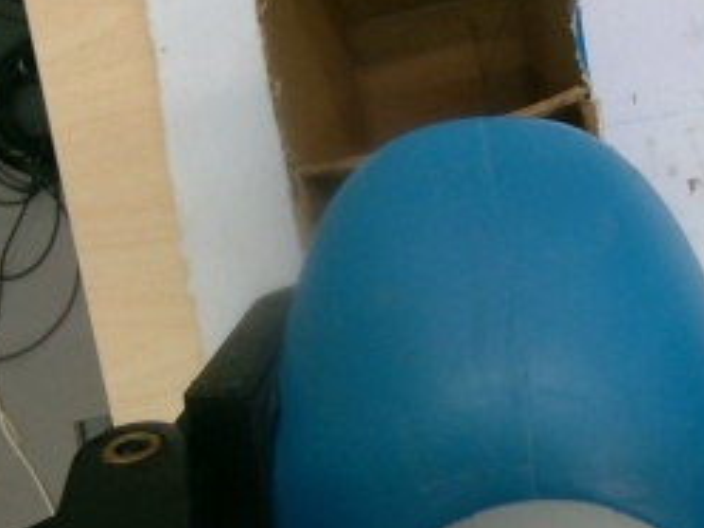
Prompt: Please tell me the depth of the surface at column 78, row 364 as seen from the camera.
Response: 119.7cm

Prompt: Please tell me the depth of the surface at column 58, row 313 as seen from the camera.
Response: 119.5cm

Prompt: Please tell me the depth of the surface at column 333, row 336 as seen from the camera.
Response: 7.7cm

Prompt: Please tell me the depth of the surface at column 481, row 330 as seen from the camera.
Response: 6.8cm

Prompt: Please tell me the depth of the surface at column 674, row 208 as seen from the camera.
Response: 32.9cm

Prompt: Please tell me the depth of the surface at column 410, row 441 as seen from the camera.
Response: 6.5cm

